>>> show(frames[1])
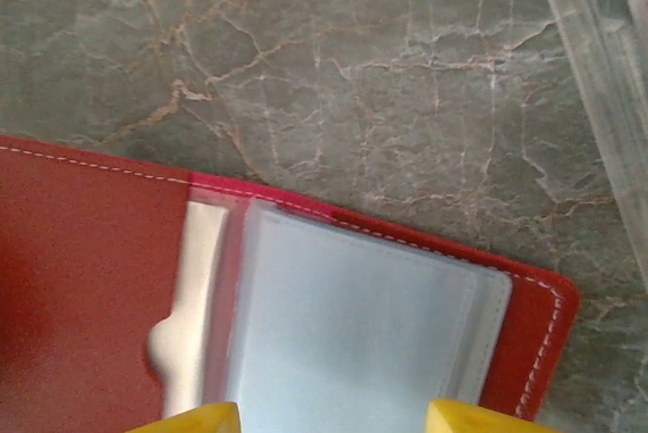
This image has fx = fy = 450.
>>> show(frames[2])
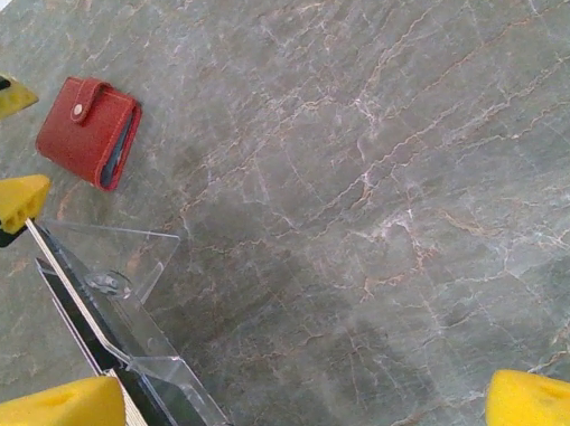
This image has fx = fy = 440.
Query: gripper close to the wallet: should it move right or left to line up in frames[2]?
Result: left
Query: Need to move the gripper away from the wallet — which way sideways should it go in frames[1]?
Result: right
